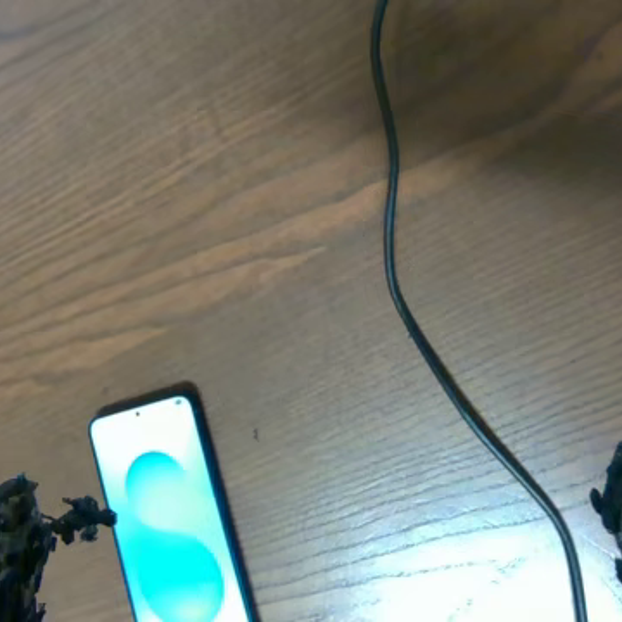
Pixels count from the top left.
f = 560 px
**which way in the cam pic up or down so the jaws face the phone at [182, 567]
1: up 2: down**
2

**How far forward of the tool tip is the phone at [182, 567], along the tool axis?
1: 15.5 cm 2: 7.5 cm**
1

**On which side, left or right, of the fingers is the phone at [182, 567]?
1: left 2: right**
1

